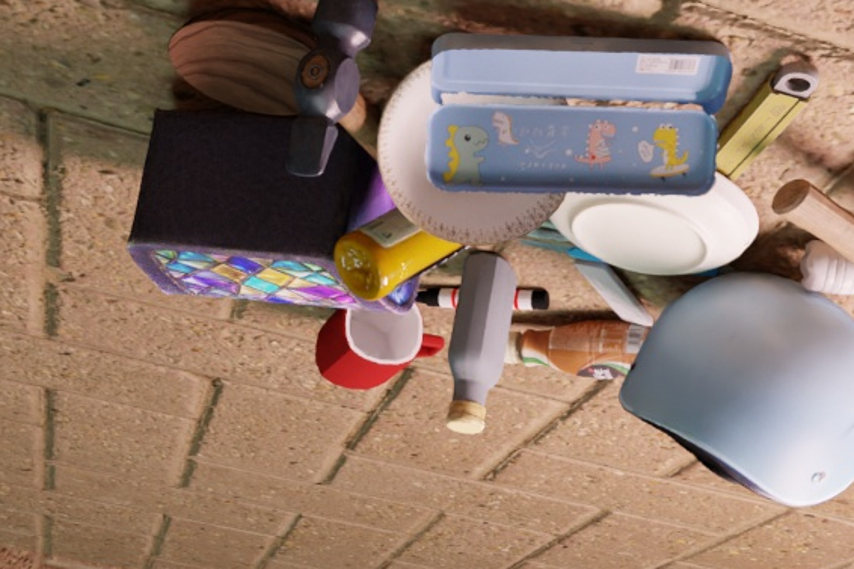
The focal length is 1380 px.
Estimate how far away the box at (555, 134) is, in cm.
96.6
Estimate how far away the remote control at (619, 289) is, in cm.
131.5
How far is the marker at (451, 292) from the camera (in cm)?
136.5
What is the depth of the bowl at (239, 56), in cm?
99.5
